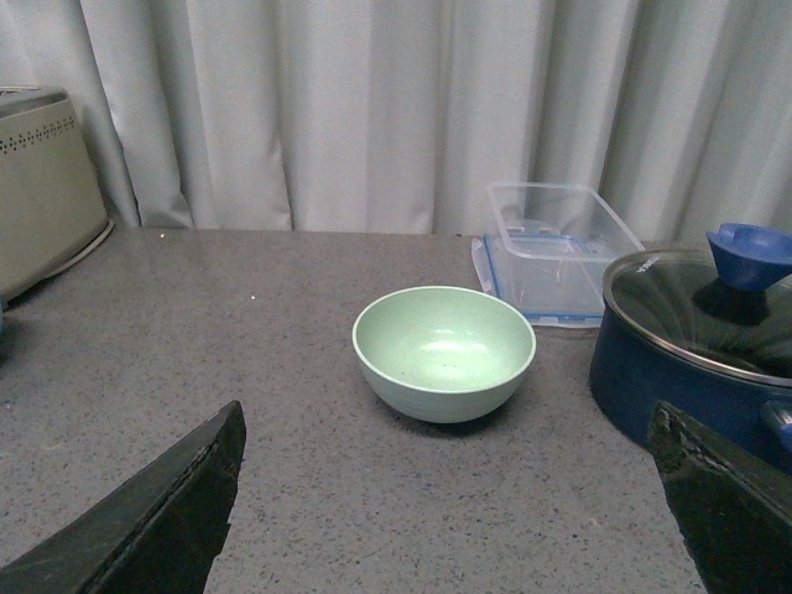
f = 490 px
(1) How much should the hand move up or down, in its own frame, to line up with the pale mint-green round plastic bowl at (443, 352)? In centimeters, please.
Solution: It's 18.4 cm down in the gripper's frame.
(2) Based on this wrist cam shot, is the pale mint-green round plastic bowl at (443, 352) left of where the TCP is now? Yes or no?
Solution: no
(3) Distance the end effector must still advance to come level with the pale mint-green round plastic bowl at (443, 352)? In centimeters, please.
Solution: 27.8 cm in the pointing direction.
